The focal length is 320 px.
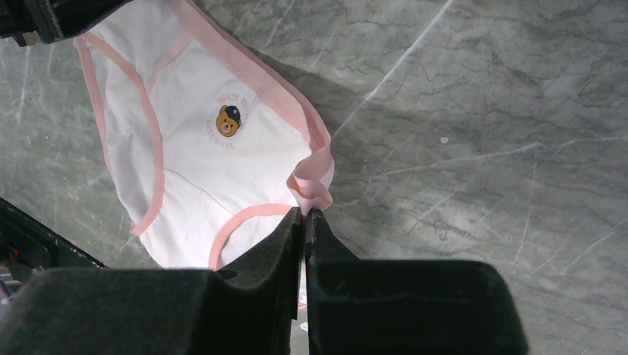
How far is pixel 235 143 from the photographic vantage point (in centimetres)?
23.4

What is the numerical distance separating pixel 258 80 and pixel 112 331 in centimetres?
20.0

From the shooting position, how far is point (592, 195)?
16.2 cm

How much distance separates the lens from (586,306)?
176mm

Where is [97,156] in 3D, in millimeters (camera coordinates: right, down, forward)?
(-213, -19, 305)

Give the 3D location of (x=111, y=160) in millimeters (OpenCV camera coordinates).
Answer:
(-190, -14, 291)

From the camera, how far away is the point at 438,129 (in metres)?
0.18

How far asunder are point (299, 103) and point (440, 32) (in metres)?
0.09

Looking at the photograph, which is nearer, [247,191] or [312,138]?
[312,138]

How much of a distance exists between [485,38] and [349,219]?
13.1 cm

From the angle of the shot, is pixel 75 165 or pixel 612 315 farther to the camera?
pixel 75 165

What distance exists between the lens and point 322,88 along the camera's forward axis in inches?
7.94

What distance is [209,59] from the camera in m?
0.23

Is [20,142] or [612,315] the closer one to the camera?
[612,315]

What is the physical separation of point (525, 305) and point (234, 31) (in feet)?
0.82

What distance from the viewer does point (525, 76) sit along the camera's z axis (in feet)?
0.52

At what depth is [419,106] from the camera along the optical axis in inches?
7.19
